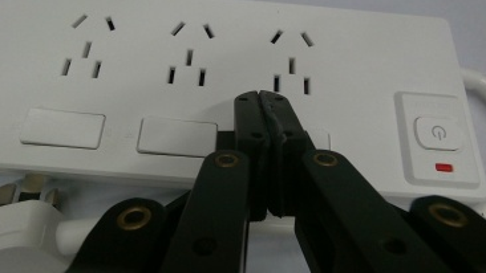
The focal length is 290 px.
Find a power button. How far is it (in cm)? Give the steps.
Location: (437, 130)
Endpoints: (415, 132), (460, 135)
Size in pixels = √((460 − 415)² + (135 − 132)²) = 45 px
True size ≈ 1.8 cm
Distance from the camera = focal length × true size ÷ size in pixels = 290 × 1.8 ÷ 45 = 11.6 cm
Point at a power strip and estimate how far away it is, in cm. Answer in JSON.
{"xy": [106, 72], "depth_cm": 11.8}
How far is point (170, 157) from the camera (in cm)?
10.7
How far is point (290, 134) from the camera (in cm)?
7.8
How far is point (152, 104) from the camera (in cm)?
11.4
